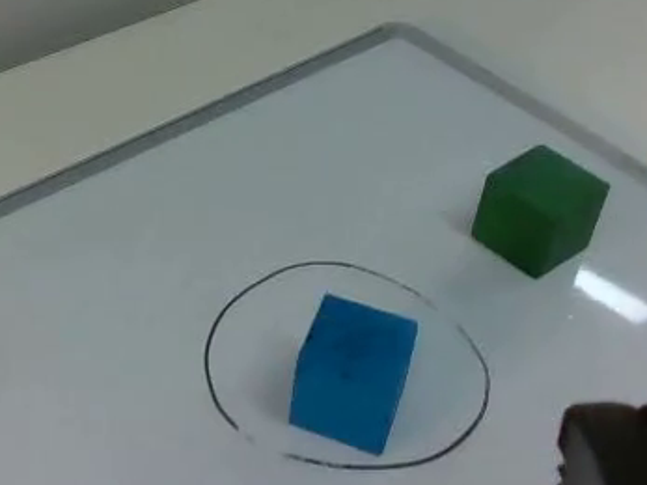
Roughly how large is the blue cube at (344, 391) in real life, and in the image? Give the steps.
Physical span ≈ 6.7 cm
Edge pixels: (329, 438), (372, 308)
Apparent span = √((372 − 329)² + (438 − 308)²) = 137 px
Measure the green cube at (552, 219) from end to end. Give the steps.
Physical span ≈ 7.3 cm
Edge pixels: (485, 180), (589, 241)
Apparent span = √((589 − 485)² + (241 − 180)²) = 121 px
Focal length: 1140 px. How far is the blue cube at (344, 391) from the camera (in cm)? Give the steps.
Distance = focal length × physical span / apparent span = 1140 × 6.7 / 137 = 55.8 cm
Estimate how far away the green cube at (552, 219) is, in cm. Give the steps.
Distance = focal length × physical span / apparent span = 1140 × 7.3 / 121 = 68.8 cm
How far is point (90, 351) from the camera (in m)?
0.605
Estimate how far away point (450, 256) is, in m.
0.669
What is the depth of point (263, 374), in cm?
59.6
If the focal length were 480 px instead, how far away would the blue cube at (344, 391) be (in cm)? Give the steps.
Distance = focal length × physical span / apparent span = 480 × 6.7 / 137 = 23.5 cm
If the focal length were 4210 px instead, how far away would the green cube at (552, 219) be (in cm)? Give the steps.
Distance = focal length × physical span / apparent span = 4210 × 7.3 / 121 = 254.0 cm
